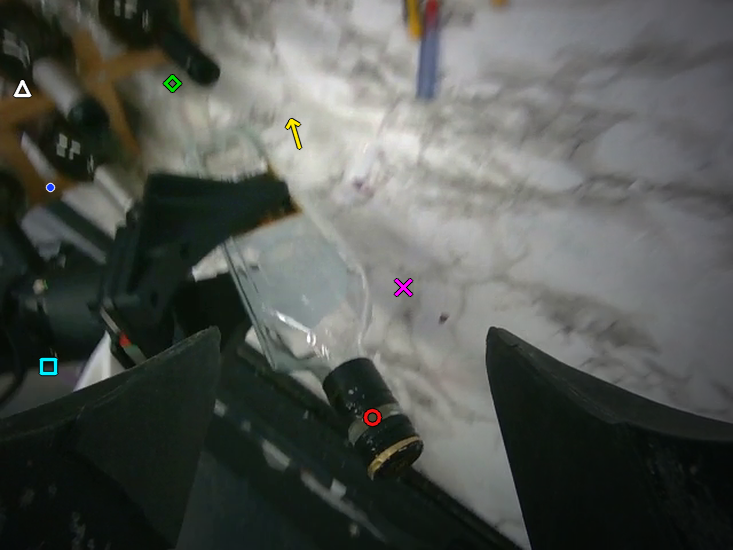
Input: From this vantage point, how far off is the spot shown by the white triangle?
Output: 0.403 metres
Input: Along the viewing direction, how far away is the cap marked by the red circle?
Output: 0.206 metres
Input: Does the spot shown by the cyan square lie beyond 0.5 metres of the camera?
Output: No
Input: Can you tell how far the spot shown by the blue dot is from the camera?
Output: 0.496 metres
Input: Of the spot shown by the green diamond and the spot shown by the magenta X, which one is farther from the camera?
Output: The spot shown by the green diamond
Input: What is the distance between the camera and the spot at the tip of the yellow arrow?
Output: 0.462 metres
